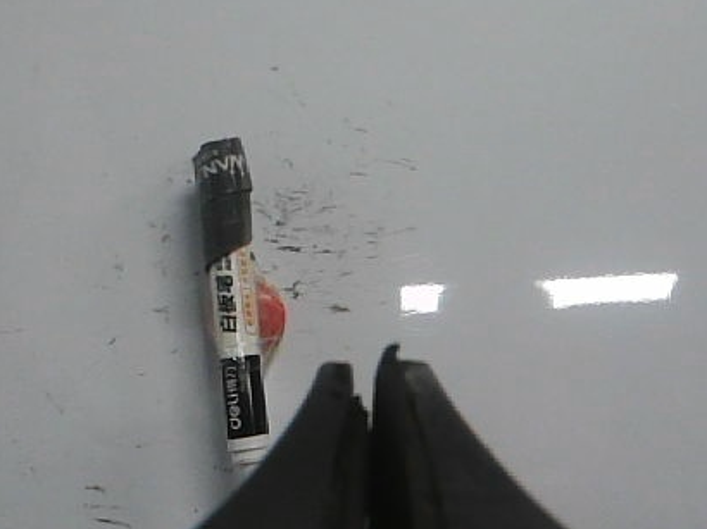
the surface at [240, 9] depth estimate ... 0.341 m.
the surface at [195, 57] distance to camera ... 0.338 m.
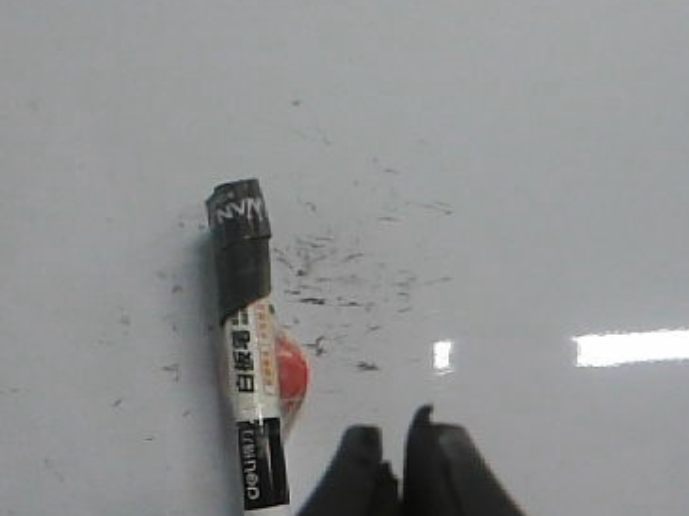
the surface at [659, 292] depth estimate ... 0.330 m.
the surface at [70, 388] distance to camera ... 0.328 m.
